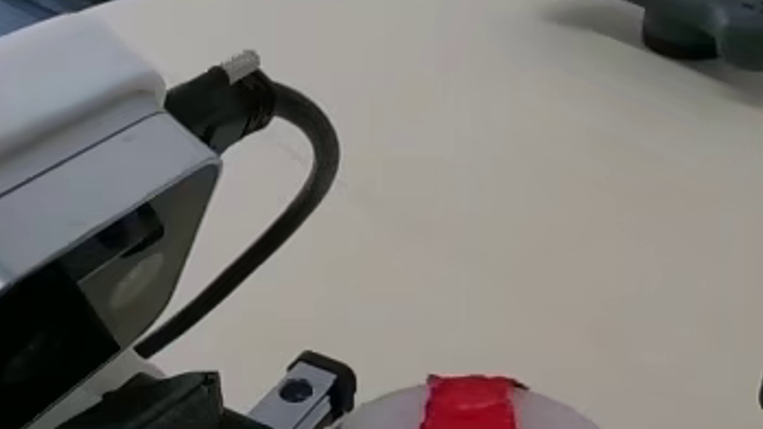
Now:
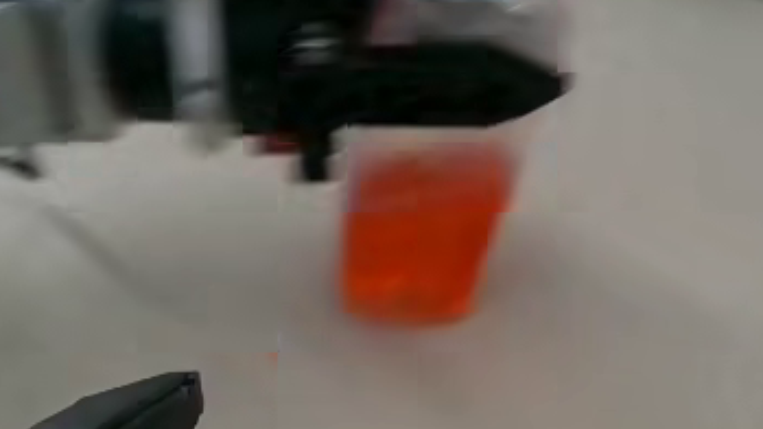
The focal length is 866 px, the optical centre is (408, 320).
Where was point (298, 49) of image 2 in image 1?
moved
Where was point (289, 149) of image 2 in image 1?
moved
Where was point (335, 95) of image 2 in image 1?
moved
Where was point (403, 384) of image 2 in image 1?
out of view
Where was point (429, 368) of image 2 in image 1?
out of view
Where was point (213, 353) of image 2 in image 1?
out of view
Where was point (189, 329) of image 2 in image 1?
out of view
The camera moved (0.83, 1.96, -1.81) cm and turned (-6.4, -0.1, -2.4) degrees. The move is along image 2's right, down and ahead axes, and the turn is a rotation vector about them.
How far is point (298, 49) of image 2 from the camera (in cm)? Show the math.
Same point in image 1: it moved, so can't triangulate
Depth ≈ 25.2 cm
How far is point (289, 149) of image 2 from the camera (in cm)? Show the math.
Same point in image 1: it moved, so can't triangulate
Depth ≈ 28.0 cm
